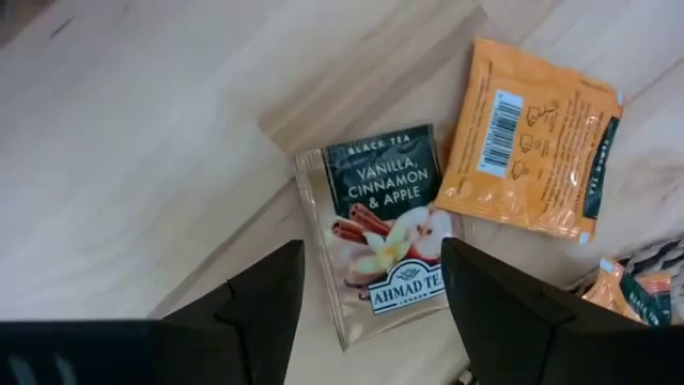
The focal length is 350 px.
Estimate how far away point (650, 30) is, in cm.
14.2
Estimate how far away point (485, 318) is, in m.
0.079
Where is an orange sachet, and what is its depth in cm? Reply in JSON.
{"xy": [529, 140], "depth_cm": 13.2}
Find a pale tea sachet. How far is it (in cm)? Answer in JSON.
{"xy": [384, 229], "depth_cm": 12.8}
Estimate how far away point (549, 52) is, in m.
0.135
